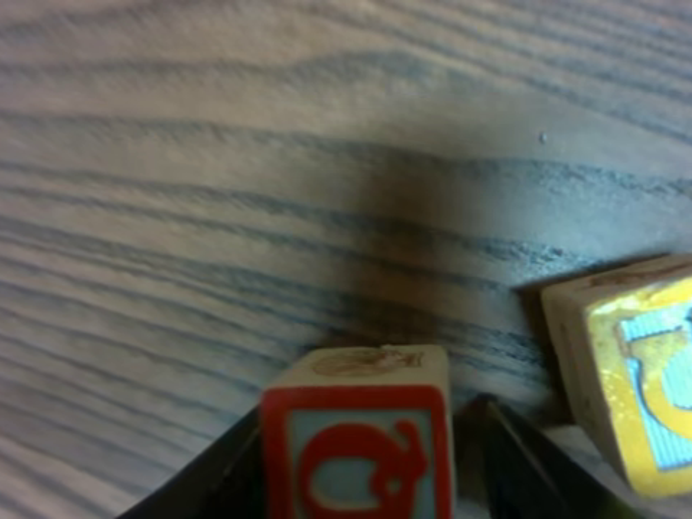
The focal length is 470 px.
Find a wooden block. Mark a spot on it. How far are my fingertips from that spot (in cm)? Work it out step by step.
Where the fingertips would meet: at (379, 429), depth ≈ 9.5 cm
Wooden block: at (353, 408), depth ≈ 7.1 cm
Ahead = object depth − fingertip depth = 7.1 − 9.5 = -2.4 cm
Right of the fingertips ≈ -0.4 cm
Down from the fingertips ≈ -1.2 cm
Distance = √(ahead² + right² + down²) = √((-2.4)² + (-0.4)² + (-1.2)²) = 2.7 cm
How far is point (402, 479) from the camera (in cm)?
7.1
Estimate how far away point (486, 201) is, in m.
0.10
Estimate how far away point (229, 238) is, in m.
0.10
